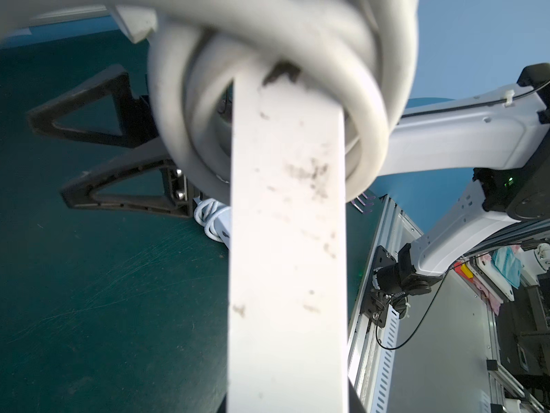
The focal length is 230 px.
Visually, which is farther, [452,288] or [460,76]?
[452,288]

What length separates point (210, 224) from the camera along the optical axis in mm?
372

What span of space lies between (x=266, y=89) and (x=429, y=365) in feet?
2.339

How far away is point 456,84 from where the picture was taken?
51.0cm

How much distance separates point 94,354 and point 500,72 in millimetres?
815

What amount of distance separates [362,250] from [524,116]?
41.5cm

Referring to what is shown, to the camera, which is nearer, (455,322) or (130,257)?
(130,257)

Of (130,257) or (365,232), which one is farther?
(365,232)

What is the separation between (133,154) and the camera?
157 millimetres

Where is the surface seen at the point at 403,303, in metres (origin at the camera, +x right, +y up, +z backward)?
(0.329, -0.234, -0.559)

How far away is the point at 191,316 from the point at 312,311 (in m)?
0.335

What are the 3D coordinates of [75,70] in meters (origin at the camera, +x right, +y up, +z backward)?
(-0.318, 0.203, -0.406)

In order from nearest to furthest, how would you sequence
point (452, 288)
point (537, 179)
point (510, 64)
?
point (537, 179) → point (510, 64) → point (452, 288)

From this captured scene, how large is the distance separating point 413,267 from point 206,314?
40.2 centimetres

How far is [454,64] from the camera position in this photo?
0.493 meters

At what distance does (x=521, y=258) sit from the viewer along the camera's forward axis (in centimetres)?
99.3

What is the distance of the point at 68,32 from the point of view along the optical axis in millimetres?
422

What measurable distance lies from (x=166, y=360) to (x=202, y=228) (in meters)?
0.181

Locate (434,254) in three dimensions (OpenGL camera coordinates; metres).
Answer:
(0.289, -0.082, -0.398)

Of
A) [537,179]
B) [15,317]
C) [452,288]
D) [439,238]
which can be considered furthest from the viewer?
[452,288]

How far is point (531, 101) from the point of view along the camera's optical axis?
0.201m

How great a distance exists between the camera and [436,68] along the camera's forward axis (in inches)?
20.10

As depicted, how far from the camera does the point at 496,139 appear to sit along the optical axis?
21.0 cm
